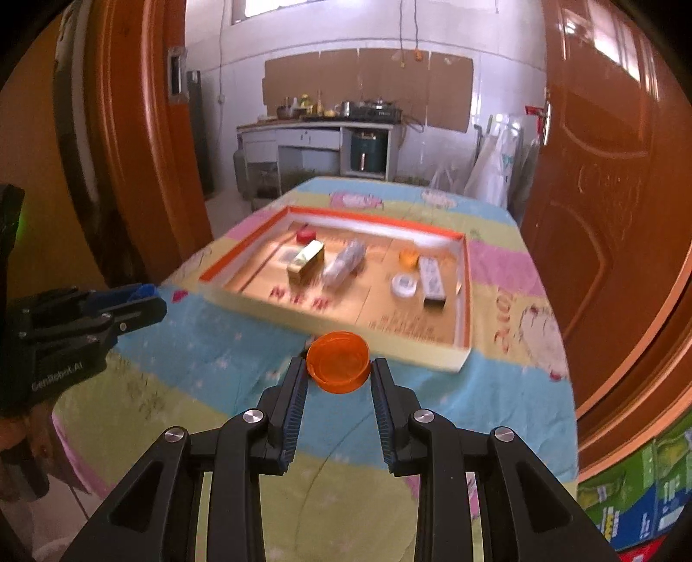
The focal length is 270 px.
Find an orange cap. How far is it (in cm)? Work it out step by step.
Location: (338, 360)
Opposite edges: (338, 331), (338, 394)
Size in the image = 394 - 331 = 63 px
Real size ~ 3.1 cm
Distance = focal length * real size / size in the image = 270 * 3.1 / 63 = 13.3 cm
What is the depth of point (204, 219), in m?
0.394
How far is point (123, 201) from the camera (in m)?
0.248
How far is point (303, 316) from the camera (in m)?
0.247
